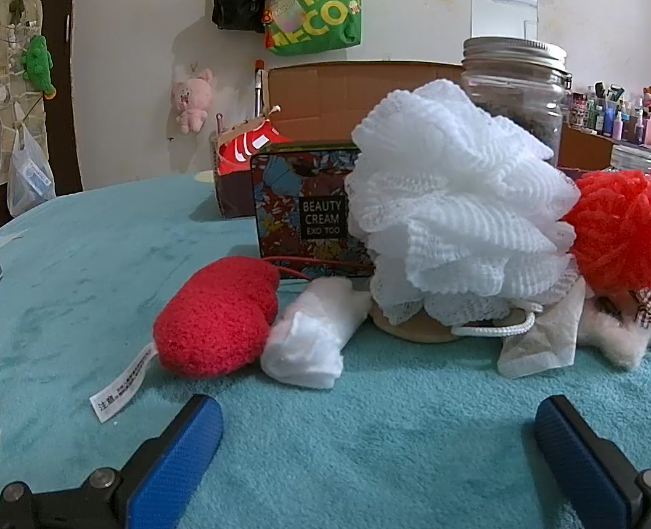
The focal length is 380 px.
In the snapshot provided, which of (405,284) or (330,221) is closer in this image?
(405,284)

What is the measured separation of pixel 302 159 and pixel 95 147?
1761mm

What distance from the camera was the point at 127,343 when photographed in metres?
0.15

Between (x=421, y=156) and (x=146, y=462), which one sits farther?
(x=421, y=156)

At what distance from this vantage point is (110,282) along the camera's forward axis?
0.686 ft

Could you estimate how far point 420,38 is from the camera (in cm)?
124.2

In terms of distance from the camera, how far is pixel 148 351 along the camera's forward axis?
137 millimetres

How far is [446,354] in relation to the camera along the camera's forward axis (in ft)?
0.44

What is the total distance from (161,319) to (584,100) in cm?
151.7

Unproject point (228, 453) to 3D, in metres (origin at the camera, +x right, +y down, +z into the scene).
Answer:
(-0.030, 0.054, 0.098)

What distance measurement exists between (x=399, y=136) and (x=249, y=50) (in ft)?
4.79

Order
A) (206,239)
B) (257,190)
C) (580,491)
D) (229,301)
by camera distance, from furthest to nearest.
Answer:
1. (206,239)
2. (257,190)
3. (229,301)
4. (580,491)

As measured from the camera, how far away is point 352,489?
85mm

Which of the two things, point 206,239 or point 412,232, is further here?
point 206,239

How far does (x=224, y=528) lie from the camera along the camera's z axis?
7.5 centimetres

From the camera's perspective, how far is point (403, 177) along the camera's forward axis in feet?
0.39

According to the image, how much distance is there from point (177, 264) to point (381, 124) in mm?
158

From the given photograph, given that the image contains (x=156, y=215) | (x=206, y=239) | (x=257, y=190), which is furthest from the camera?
(x=156, y=215)

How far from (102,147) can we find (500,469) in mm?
1864

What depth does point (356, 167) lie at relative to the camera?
0.449 ft

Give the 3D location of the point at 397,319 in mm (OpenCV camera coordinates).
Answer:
(27, 21, 140)

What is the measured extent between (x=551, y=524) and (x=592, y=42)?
1.86 metres

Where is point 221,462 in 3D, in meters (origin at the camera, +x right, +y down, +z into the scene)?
(-0.032, 0.056, 0.095)
